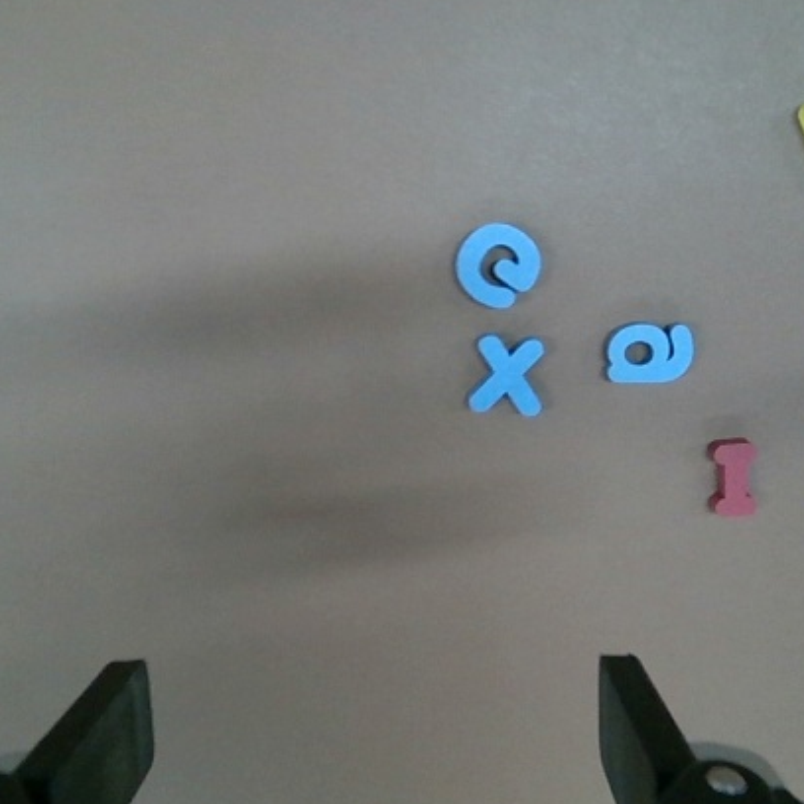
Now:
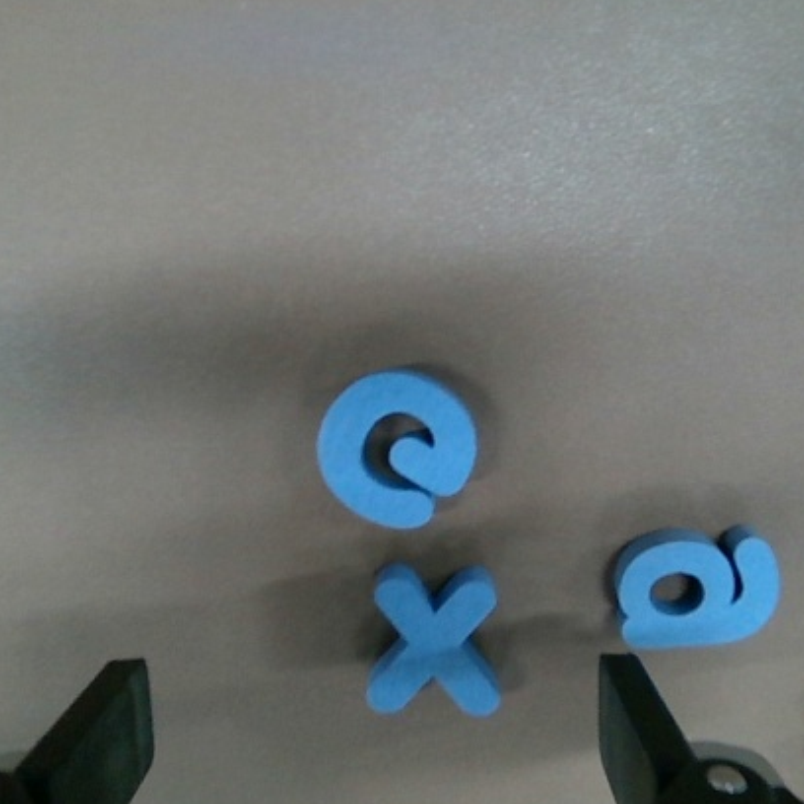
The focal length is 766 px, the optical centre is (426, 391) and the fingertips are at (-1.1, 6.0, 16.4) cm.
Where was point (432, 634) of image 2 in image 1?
[508, 368]
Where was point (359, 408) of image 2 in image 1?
[480, 242]
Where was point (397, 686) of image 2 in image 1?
[486, 398]
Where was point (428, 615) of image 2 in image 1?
[506, 357]
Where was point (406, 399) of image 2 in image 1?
[506, 238]
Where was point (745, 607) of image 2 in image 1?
[674, 363]
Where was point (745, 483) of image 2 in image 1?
[679, 297]
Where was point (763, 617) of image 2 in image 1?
[683, 369]
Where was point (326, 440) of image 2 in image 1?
[460, 259]
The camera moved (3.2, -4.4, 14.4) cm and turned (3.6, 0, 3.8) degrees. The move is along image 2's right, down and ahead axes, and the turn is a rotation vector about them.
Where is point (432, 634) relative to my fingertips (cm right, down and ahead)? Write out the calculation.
Match in image 1: (508, 368)
Lens distortion: small
With the camera's turn undone = (508, 368) rotated by (-3.6, 0, -3.8) degrees = (508, 411)
Disparity in y = 411 - 634 = -223 px
Pixels from centre = 411 - 391 = 20 px
Depth = (focal length * move down - pixels from centre * move ahead) / disparity = (766 * (-4.4) - 20 * 14.4) / (-223) = (-3370.4 - 288) / (-223) = -3658.4 / (-223) = 16.4 cm
Right of the camera = (x - centre x) * depth / focal length = (432 - 426) * 16.4 / 766 = 0.1 cm
Down from the camera = (y - centre y) * depth / focal length = (634 - 391) * 16.4 / 766 = 5.2 cm
Offset = (right, down, depth) - fingertips = (0.1, 5.2, 16.4) - (-1.1, 6.0, 16.4) = (1.2, -0.8, 0.0) cm
Is that point where the fingertips would close? yes
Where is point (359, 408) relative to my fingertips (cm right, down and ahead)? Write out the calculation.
Match in image 1: (480, 242)
Lens distortion: small
With the camera's turn undone = (480, 242) rotated by (-3.6, 0, -3.8) degrees = (471, 288)
Disparity in y = 288 - 408 = -120 px
Pixels from centre = 288 - 391 = -103 px
Depth = (focal length * move down - pixels from centre * move ahead) / disparity = (766 * (-4.4) - (-103) * 14.4) / (-120) = (-3370.4 - (-1483.2)) / (-120) = -1887.2 / (-120) = 15.7 cm
Right of the camera = (x - centre x) * depth / focal length = (359 - 426) * 15.7 / 766 = -1.4 cm
Down from the camera = (y - centre y) * depth / focal length = (408 - 391) * 15.7 / 766 = 0.3 cm
Offset = (right, down, depth) - fingertips = (-1.4, 0.3, 15.7) - (-1.1, 6.0, 16.4) = (-0.3, -5.7, -0.7) cm
Is that point where the fingertips would close? no
